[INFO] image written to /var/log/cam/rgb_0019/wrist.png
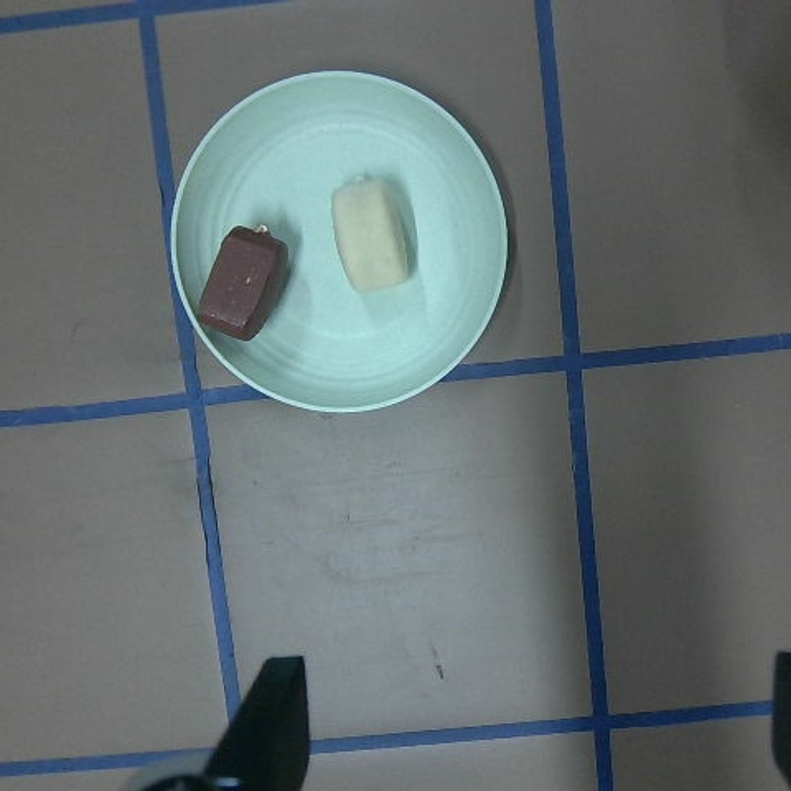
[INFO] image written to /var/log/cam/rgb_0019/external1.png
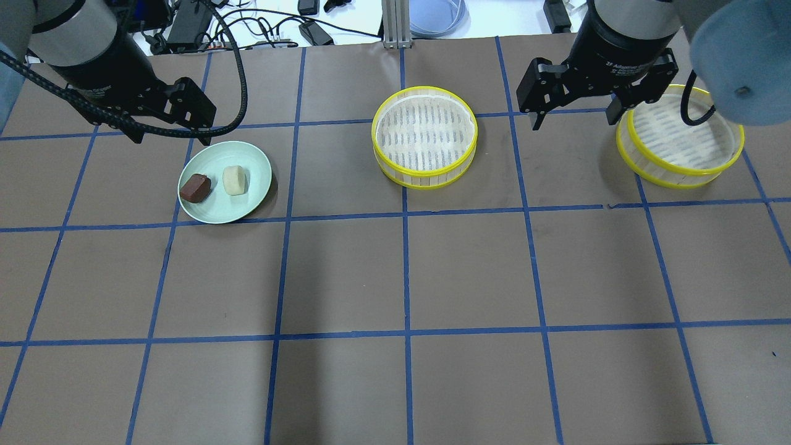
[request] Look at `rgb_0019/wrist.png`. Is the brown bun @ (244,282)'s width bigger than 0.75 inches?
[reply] yes
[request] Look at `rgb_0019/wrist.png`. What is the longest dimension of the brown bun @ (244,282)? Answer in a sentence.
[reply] Judging from the image, the brown bun @ (244,282) is about 2.5 inches long.
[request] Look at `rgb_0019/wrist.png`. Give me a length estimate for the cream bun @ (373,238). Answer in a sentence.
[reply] The longest measurement of the cream bun @ (373,238) is around 2.6 inches.
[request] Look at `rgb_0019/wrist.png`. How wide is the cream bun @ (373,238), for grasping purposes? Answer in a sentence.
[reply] The estimated width of the cream bun @ (373,238) is 1.5 inches.
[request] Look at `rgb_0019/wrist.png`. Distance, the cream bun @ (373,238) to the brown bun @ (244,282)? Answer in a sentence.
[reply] As the crow flies, the cream bun @ (373,238) to the brown bun @ (244,282) is 3.1 inches.
